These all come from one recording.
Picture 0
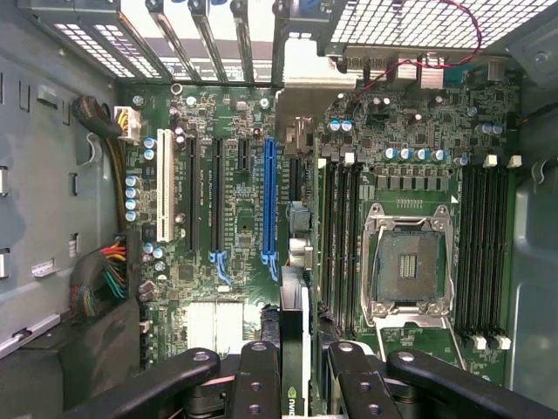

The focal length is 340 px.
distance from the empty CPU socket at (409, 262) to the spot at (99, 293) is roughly 23.4 centimeters
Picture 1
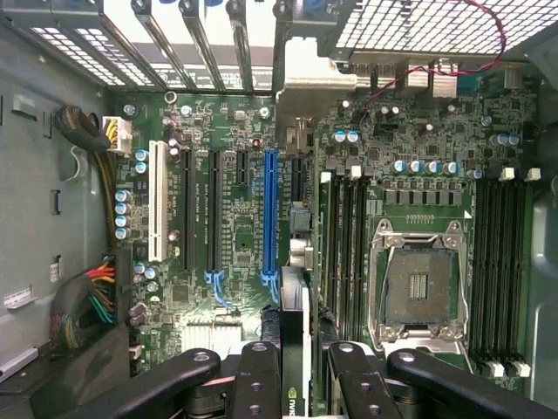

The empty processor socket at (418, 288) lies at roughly 26.5 centimeters from the camera.
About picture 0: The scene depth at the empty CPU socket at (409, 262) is 28.4 centimeters.
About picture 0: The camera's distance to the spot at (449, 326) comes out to 27.8 centimeters.
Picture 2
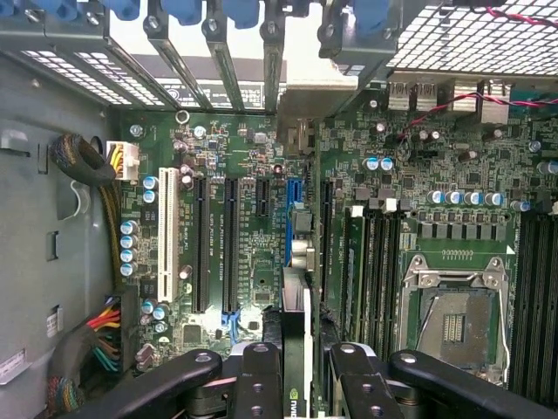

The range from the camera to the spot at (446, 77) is 20.0 centimeters.
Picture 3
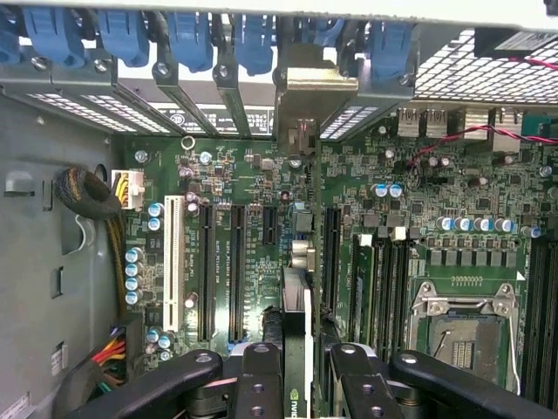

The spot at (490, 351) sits 23.6 centimeters from the camera.
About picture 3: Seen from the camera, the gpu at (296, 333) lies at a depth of 13.2 centimeters.
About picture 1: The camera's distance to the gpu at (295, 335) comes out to 12.8 centimeters.
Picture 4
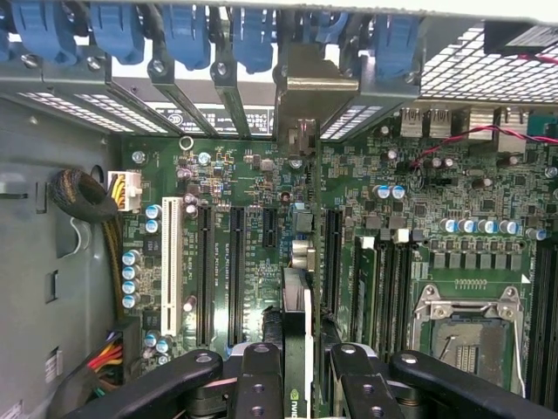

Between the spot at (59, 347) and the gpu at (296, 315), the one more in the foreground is the gpu at (296, 315).
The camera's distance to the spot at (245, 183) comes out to 22.1 centimeters.
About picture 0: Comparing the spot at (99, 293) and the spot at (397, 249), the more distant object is the spot at (397, 249).
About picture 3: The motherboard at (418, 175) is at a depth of 22.6 centimeters.
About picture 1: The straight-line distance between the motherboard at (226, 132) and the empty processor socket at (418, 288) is 18.9 centimeters.
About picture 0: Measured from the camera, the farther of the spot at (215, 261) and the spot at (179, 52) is the spot at (215, 261).
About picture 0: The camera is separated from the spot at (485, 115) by 28.2 centimeters.
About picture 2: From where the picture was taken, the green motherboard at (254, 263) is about 23.3 centimeters away.
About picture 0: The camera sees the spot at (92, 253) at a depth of 22.4 centimeters.
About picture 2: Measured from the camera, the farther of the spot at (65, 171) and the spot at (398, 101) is the spot at (398, 101).
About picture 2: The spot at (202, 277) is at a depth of 23.1 centimeters.
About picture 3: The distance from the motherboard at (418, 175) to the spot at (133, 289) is 20.1 centimeters.
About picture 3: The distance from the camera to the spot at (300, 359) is 13.0 centimeters.
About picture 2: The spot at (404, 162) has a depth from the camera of 23.2 centimeters.
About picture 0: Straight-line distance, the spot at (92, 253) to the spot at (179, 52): 14.1 centimeters.
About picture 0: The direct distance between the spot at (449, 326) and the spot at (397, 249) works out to 7.5 centimeters.
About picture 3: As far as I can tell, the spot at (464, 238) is 23.2 centimeters from the camera.
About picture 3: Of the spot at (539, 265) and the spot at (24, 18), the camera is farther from the spot at (539, 265).
